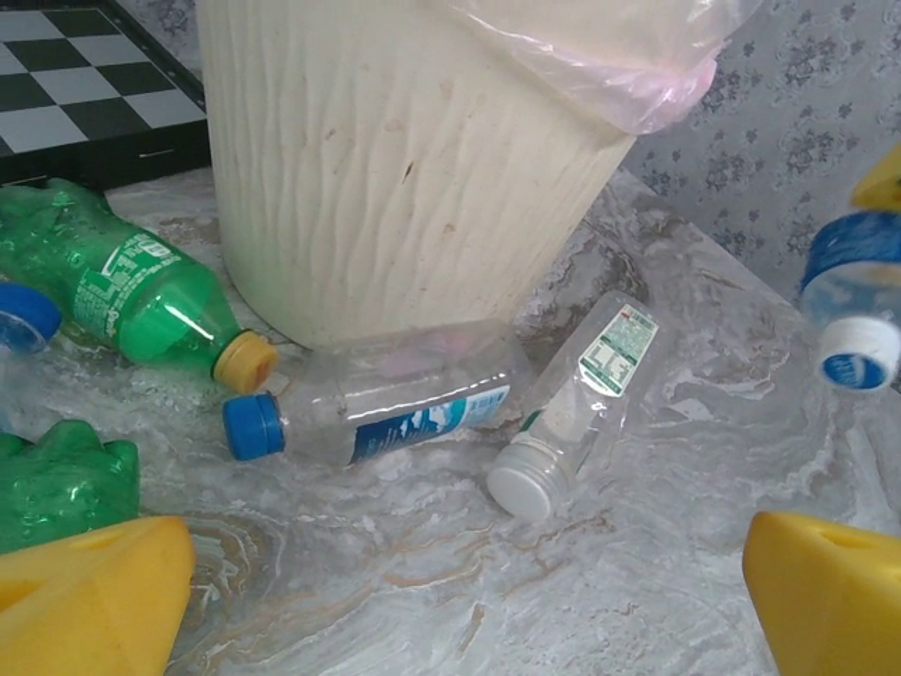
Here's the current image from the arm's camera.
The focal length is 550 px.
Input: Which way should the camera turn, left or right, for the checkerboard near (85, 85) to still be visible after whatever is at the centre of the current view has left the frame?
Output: left
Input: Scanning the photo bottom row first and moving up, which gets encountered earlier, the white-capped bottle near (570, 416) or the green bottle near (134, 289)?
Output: the white-capped bottle
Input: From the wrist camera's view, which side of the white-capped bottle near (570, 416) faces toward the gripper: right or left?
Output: left
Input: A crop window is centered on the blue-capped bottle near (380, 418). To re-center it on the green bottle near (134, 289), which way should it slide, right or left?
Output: left
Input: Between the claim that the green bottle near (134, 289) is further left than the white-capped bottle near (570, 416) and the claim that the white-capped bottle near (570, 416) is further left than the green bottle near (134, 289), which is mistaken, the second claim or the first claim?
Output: the second claim
